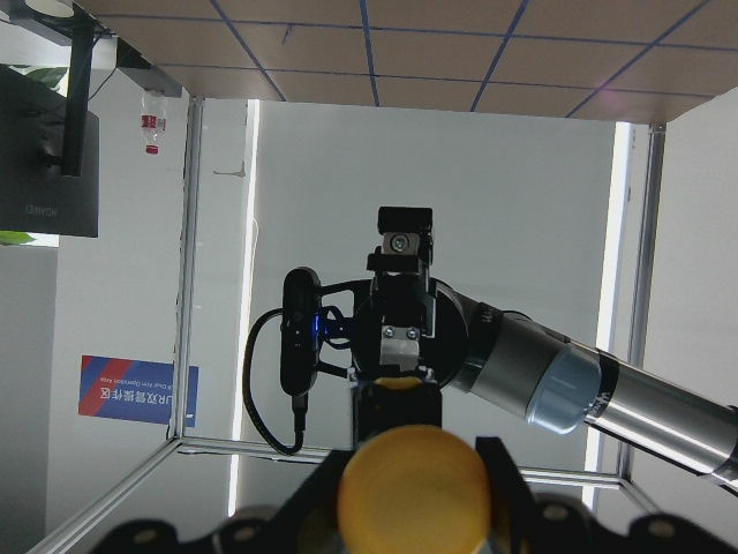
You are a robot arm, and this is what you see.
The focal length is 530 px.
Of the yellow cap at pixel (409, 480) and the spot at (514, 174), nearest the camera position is the yellow cap at pixel (409, 480).
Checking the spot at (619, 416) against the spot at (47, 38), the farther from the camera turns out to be the spot at (47, 38).
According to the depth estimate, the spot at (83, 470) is 249 cm from the camera.
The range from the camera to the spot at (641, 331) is 140 cm.
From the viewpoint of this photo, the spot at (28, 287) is 251 cm away.
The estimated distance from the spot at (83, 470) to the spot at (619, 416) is 267 cm.
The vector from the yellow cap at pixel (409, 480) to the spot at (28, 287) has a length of 290 cm.
